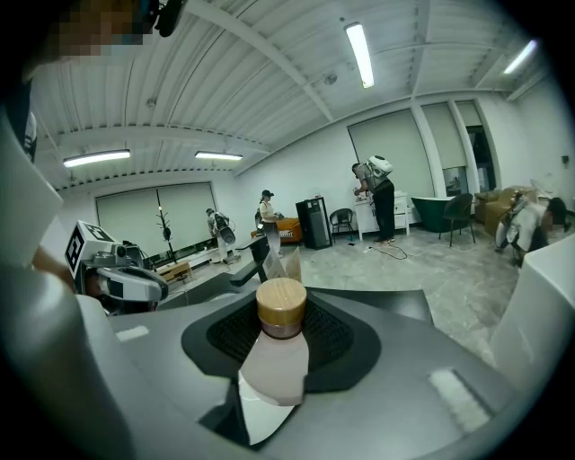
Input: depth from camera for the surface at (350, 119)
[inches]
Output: Around 97.8 in.
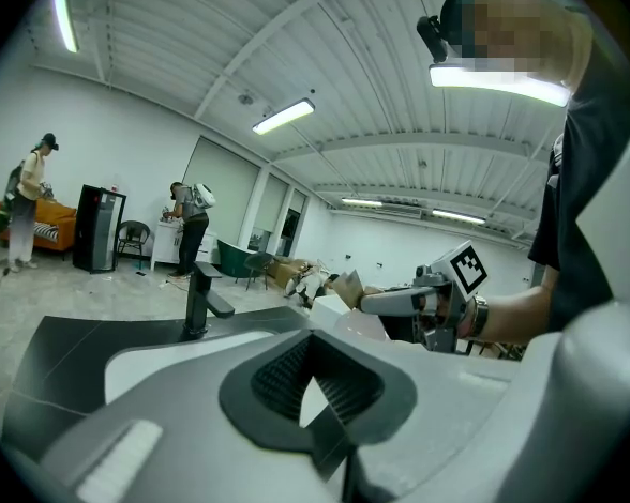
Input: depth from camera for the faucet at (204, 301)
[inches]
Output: Around 12.1 in.
